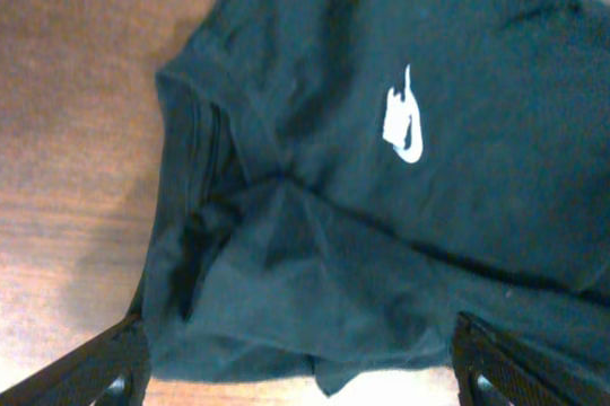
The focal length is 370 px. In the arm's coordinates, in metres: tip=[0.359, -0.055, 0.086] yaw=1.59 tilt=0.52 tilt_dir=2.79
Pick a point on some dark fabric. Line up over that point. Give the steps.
Dark fabric: pixel (329, 244)
Spot straight below the gripper: (269, 282)
Offset right in the image ≈ 0.030 m
Offset up in the image ≈ 0.015 m
Image right, in the arm's axes = (cos(yaw), sin(yaw)) = (cos(1.59), sin(1.59)) = (-0.019, 1.000)
Image up, in the arm's axes = (-sin(yaw), cos(yaw)) = (-1.000, -0.019)
Move = offset right × image right + offset up × image up = 0.030 × (-0.019, 1.000) + 0.015 × (-1.000, -0.019) = (-0.016, 0.030) m
New position = tip + move = (0.359, -0.055) + (-0.016, 0.030) = (0.343, -0.025) m
Length of the move = √((-0.016)² + 0.030²) = 0.034 m
Lined up to begin with (within 0.02 m)? 0.034 ≥ 0.02, so no
